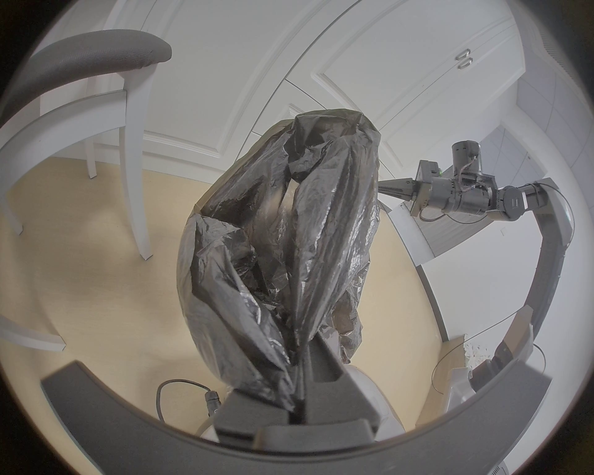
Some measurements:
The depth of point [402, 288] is 120 cm.
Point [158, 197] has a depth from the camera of 41 cm.
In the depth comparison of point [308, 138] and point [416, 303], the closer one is point [308, 138].
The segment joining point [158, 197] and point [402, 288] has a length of 168 cm.
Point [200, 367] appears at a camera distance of 27 cm.
